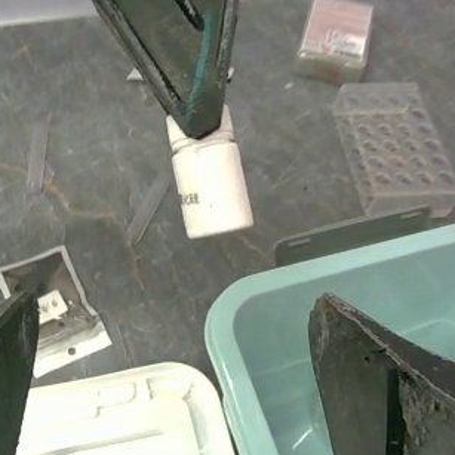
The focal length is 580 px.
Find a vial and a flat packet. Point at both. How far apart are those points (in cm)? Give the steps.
Vial: pixel (209, 181), depth ≈ 20.3 cm
Flat packet: pixel (51, 311), depth ≈ 43.3 cm
Gap in the image plane ≈ 13.0 cm
Depth gap = 43.3 − 20.3 = 23.0 cm
Total distance = √(gap in the image plane² + depth gap²) = √(13.0² + 23.0²) = 26.4 cm
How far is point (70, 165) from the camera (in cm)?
52.2
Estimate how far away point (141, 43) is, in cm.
19.9
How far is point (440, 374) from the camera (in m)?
0.09
